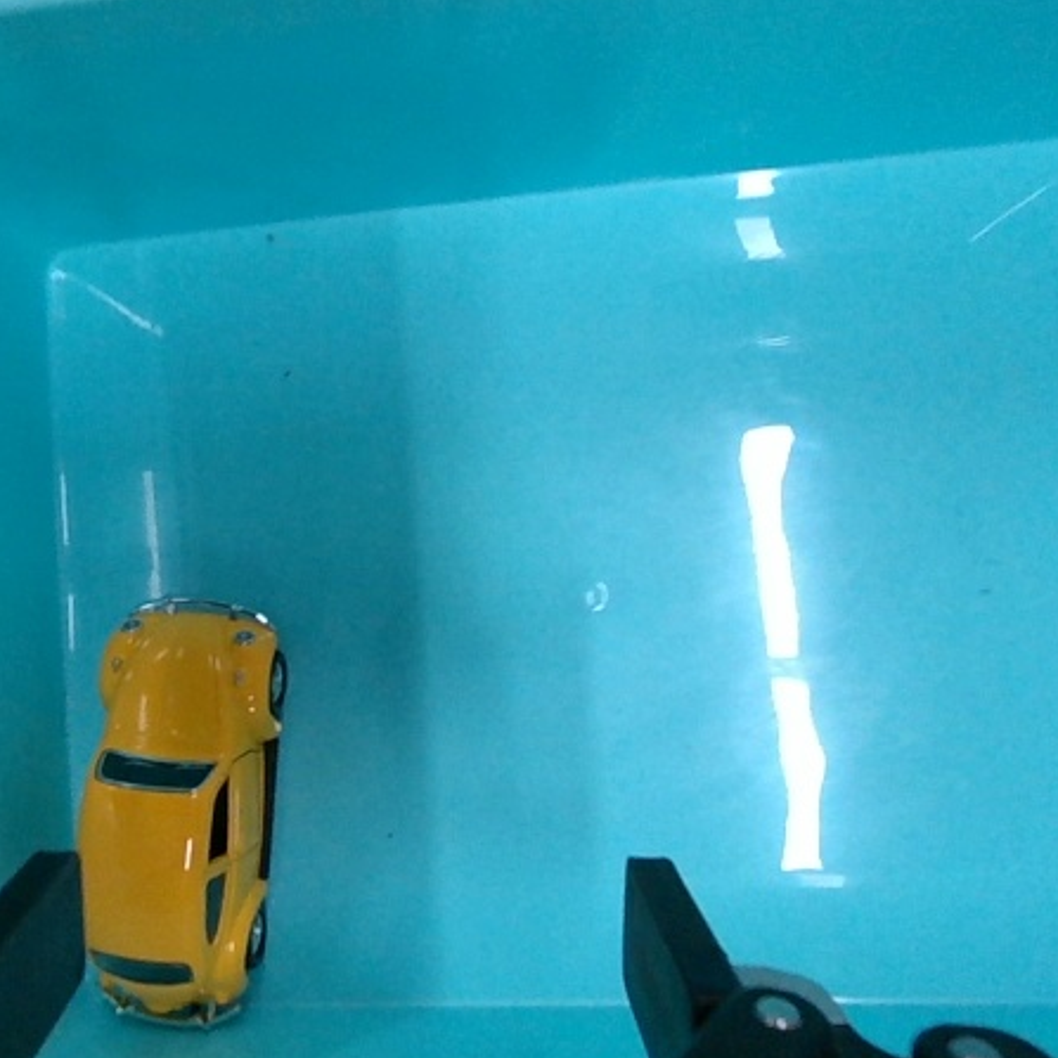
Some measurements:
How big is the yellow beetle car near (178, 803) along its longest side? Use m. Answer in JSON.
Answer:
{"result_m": 0.107}
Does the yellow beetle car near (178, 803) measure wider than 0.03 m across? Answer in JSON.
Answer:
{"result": true}
